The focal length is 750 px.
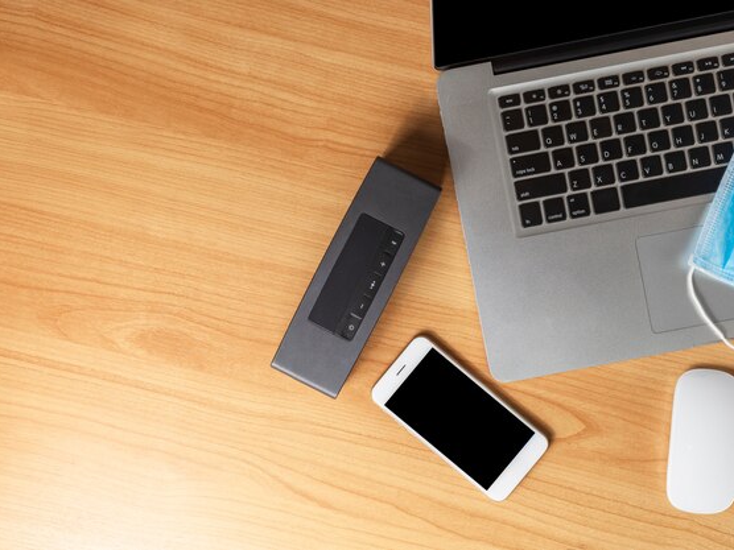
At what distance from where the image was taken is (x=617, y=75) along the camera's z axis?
0.67 m

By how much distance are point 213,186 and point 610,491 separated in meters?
0.47

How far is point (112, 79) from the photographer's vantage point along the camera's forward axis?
2.34 feet

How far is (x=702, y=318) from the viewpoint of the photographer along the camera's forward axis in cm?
67

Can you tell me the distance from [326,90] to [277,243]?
6.0 inches

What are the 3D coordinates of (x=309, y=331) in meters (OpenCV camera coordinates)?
(-0.05, 0.05, 0.67)

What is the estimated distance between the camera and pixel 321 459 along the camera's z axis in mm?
713

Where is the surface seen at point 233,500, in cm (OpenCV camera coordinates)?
(-13, 21, 72)

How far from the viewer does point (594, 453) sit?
70 cm

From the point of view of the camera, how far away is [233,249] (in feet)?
2.34

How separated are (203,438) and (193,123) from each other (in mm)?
300

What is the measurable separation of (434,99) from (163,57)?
260mm

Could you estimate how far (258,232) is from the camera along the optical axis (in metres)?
0.71

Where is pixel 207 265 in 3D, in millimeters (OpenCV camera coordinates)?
(-151, -9, 715)

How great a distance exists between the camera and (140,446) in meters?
0.72

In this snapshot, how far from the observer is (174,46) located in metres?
0.71

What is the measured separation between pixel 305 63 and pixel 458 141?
0.54ft

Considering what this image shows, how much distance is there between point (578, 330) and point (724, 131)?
0.71 feet
